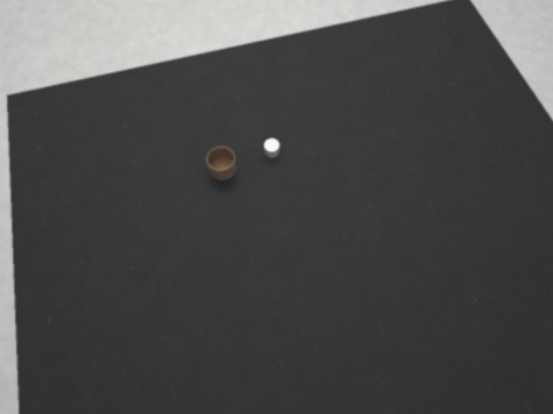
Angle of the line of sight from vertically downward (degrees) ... 24
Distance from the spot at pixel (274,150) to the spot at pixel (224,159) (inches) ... 4.7
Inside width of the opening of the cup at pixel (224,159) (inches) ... 2.3
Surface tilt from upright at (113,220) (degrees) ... 90
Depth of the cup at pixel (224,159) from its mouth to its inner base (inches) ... 1.6
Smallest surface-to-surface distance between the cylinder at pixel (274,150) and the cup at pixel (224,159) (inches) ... 3.0
